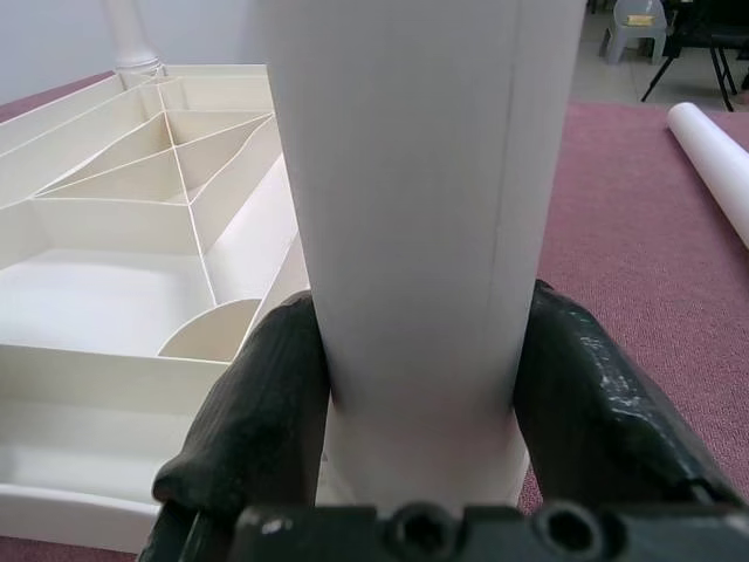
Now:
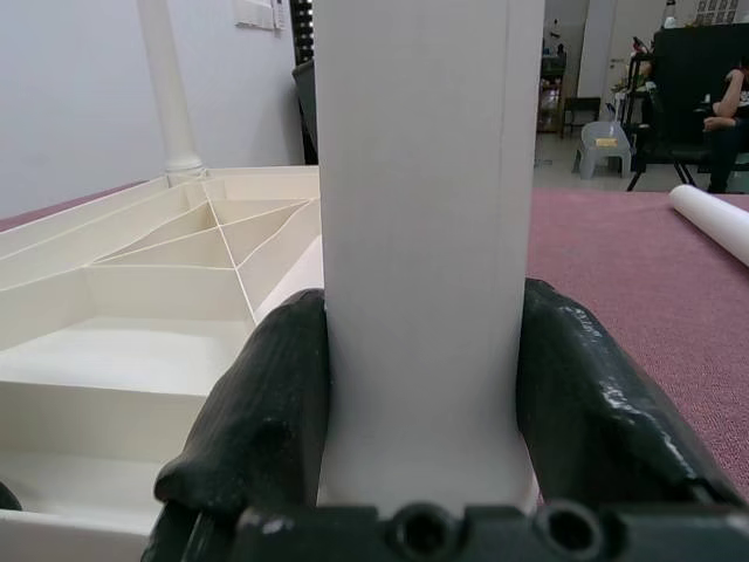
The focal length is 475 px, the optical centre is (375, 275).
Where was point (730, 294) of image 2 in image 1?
[698, 253]
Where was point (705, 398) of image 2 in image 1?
hidden
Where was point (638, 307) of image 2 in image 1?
[597, 267]
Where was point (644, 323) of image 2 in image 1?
[597, 288]
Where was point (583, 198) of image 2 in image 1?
[581, 115]
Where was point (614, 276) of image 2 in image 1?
[585, 225]
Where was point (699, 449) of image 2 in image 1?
on the gripper
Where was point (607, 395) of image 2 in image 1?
on the gripper
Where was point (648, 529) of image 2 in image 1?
on the gripper
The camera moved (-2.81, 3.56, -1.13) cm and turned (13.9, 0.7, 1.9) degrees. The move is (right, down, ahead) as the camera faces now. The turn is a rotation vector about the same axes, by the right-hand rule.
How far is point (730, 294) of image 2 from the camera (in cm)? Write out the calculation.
In image 1: (698, 253)
Lens distortion: small
Corrected for the turn = (698, 253) rotated by (-13.9, -0.7, -1.9) degrees = (696, 358)
Disparity in y = 358 − 294 = 64 px
Pixels from centre = 358 − 275 = 83 px
Depth = (focal length × move down − pixels from centre × move ahead) ÷ disparity = (475 × 3.56 − 83 × (-1.13)) ÷ 64 = (1691 − (-93.79)) ÷ 64 = 1784.79 ÷ 64 = 27.9 cm
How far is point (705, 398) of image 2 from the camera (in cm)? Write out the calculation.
In image 1: hidden, so can't triangulate
Depth ≈ 18.4 cm
